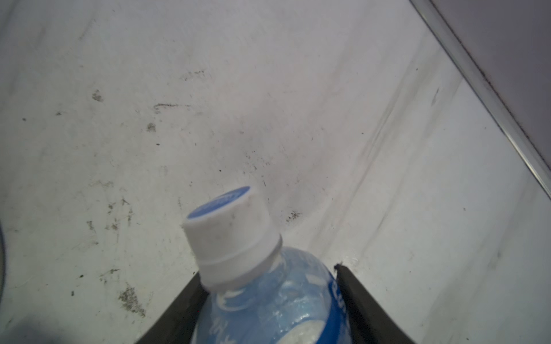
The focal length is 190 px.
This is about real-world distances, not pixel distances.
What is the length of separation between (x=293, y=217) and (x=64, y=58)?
0.814 ft

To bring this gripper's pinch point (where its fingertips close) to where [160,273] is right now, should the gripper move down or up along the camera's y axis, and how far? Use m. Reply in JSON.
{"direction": "down", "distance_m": 0.036}

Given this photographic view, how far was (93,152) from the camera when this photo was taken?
0.564 feet

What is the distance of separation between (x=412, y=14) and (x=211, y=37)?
18.6 centimetres

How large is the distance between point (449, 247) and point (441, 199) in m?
0.040

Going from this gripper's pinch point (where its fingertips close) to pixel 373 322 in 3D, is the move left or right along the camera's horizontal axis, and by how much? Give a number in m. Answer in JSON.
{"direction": "right", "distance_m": 0.033}

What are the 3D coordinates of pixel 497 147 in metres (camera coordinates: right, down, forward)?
(0.201, -0.016, 0.172)

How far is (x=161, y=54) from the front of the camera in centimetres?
17.6

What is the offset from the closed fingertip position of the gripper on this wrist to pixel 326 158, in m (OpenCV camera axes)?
(0.049, -0.057, 0.077)

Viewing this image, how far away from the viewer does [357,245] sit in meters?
0.168

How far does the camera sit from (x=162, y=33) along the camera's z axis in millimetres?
176

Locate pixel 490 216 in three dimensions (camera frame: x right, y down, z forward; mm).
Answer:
(192, 41, 169)

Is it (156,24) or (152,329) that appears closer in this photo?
(152,329)

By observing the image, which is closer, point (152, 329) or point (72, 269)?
point (152, 329)

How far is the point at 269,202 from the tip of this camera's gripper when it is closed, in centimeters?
7.8

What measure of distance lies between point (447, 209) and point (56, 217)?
1.128 ft

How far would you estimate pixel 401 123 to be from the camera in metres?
0.173

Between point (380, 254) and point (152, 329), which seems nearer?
point (152, 329)

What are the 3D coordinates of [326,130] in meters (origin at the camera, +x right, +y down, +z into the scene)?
(0.048, -0.030, 0.173)

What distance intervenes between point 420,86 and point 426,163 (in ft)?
0.215

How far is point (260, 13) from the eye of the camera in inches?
6.98

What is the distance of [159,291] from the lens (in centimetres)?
16.6

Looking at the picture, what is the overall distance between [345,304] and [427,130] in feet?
0.547

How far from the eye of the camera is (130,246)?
168 millimetres

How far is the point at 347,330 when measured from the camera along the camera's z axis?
0.243ft
